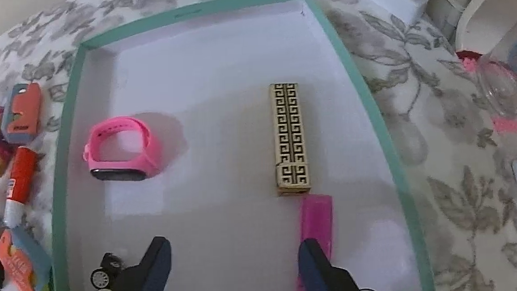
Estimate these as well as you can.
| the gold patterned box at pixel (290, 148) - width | 0.8 inches |
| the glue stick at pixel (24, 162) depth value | 7.9 inches |
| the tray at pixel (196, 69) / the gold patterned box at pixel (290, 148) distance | 4.5 inches |
